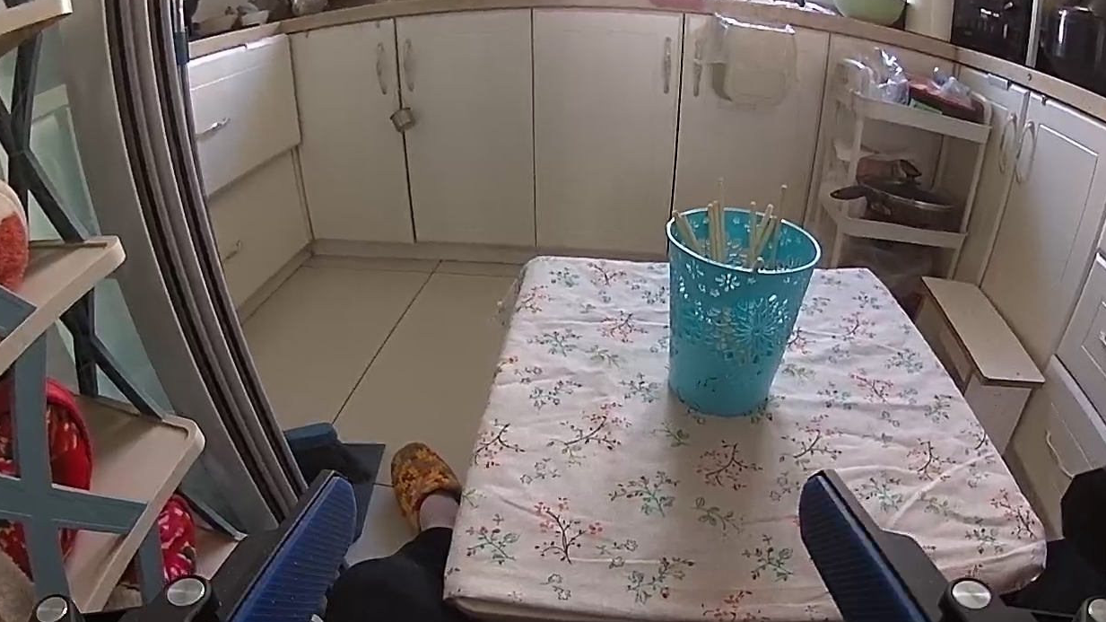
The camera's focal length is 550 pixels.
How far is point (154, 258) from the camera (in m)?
0.35
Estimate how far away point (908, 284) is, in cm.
122.1
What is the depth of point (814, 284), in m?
0.70
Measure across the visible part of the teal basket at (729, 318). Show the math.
Physical span: about 10.9 cm
Opposite edges: (670, 317), (796, 319)
Apparent span = sqrt((796 - 670)^2 + (319 - 317)^2) = 126 px
